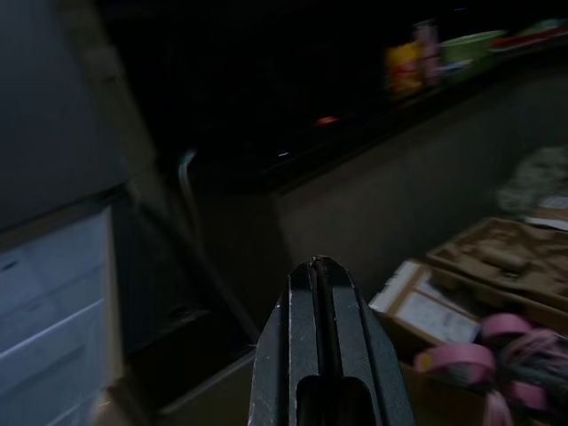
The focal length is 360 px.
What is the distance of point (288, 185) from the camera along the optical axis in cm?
58.2

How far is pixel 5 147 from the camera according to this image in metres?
0.385

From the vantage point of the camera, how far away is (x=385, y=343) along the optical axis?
74mm

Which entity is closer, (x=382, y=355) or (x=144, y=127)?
(x=382, y=355)

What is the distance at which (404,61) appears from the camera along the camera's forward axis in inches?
38.04

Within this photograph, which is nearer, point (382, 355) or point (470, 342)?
point (382, 355)

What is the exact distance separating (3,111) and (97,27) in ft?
1.585

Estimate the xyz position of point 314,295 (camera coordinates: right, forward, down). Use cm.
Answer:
(0.7, 8.7, 2.1)

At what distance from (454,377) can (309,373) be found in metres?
0.534

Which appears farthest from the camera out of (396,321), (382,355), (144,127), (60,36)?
(144,127)

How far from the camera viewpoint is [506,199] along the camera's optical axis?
864 mm

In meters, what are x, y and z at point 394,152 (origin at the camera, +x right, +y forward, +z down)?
(0.229, 0.757, -0.116)

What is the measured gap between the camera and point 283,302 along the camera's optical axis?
0.278ft

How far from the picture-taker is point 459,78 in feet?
2.929

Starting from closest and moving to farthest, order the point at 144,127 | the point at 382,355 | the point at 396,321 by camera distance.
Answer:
1. the point at 382,355
2. the point at 396,321
3. the point at 144,127

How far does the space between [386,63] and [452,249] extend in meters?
0.589

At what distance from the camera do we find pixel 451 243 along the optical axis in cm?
69.6

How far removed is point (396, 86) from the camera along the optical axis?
3.233 ft

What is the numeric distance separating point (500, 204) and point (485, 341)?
17.80 inches

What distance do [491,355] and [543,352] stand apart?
0.275 feet

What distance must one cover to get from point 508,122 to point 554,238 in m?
0.427

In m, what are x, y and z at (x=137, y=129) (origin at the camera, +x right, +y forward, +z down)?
(-0.340, 0.816, -0.178)

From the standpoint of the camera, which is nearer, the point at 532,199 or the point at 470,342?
the point at 470,342
